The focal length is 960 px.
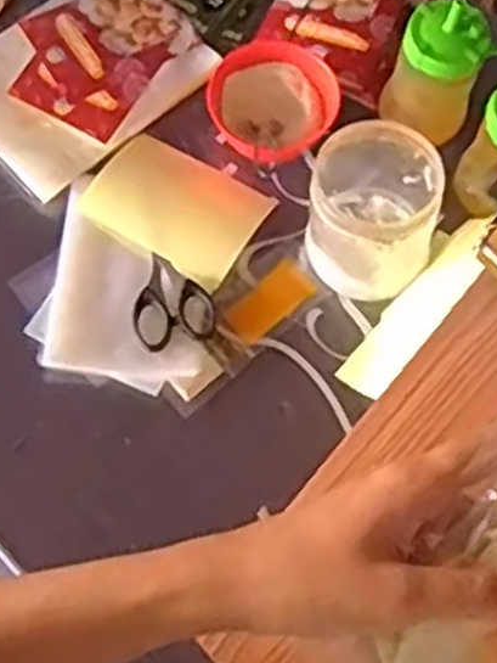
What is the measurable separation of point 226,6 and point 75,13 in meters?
0.13

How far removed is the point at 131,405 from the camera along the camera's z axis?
69.4 cm

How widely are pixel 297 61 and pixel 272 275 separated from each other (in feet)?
0.58

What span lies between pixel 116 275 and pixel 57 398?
10.2 cm

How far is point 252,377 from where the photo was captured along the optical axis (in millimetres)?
709

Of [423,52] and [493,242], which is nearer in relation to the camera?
[493,242]

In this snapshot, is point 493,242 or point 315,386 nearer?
point 493,242

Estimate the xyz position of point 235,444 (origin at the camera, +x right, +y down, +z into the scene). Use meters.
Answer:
(-0.011, 0.079, 0.704)

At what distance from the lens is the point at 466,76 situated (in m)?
0.68

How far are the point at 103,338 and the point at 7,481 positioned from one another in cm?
11.9

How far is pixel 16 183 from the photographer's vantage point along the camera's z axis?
2.455 feet

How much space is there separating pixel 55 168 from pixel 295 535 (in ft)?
1.56

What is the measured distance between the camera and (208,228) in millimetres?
743

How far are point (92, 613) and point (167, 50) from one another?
1.799 ft

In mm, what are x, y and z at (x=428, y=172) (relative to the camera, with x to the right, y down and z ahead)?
(127, -114, 684)

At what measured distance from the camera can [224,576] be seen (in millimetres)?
353

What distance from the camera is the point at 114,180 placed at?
2.466ft

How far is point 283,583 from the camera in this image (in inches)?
13.74

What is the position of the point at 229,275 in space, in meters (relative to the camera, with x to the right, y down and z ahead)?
(-0.015, -0.043, 0.729)

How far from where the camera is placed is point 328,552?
34.9 centimetres

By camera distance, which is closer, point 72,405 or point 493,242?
point 493,242
